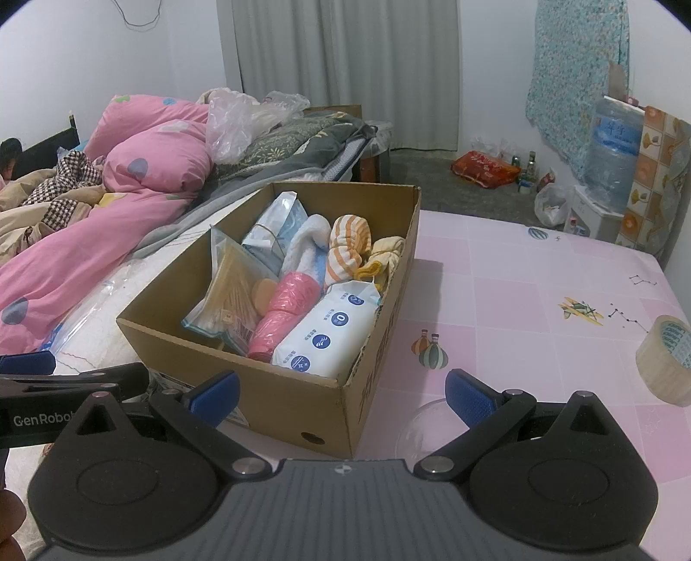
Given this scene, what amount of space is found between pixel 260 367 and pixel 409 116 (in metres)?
2.798

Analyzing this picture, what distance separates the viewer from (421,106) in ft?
7.633

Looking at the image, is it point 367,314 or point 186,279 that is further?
point 186,279

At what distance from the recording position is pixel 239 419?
0.833ft

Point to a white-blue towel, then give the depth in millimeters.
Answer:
[302,250], 415 millimeters

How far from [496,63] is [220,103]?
2251 millimetres

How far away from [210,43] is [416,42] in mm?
1770

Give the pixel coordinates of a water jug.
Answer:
(616, 160)

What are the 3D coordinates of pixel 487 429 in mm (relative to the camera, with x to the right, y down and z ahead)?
(34, 32, 67)

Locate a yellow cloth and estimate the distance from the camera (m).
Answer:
(385, 259), 0.377 m

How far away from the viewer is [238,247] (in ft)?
1.123

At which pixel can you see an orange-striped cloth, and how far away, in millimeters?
(348,250), 384 millimeters

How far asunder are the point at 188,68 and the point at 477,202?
8.886 feet

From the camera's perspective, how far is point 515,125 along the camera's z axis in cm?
201.6

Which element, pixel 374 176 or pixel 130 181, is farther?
pixel 374 176

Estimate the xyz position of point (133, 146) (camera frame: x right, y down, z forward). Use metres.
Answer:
(-0.454, -0.324, 0.533)

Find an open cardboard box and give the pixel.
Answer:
(277,384)

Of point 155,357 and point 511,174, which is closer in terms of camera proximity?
point 155,357

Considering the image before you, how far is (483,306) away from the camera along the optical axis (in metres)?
0.363

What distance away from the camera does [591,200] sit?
885mm

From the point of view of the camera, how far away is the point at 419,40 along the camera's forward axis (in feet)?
6.406

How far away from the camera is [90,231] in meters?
0.350

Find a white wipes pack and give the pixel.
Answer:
[328, 335]
